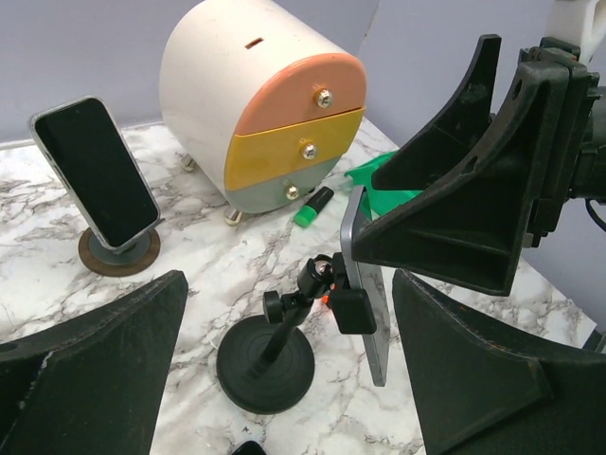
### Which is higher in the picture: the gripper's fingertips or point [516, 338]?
the gripper's fingertips

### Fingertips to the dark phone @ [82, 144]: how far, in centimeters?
31.5

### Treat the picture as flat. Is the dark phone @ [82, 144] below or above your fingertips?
above

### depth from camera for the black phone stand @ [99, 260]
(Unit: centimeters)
44.1

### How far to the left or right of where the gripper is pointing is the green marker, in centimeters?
right: 1.3

